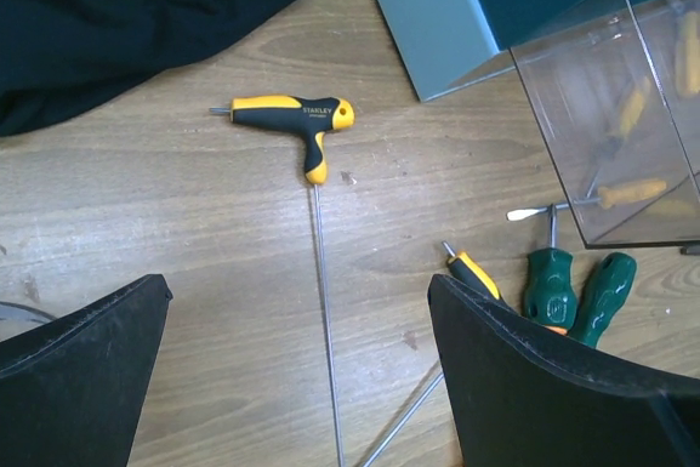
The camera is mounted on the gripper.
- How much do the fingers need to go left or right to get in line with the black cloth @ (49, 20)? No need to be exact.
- Left: 12 cm
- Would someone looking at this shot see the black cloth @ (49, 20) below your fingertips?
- No
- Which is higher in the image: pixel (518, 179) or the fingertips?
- Pixel (518, 179)
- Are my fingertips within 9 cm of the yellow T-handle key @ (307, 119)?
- No
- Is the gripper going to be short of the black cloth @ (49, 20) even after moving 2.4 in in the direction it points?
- Yes
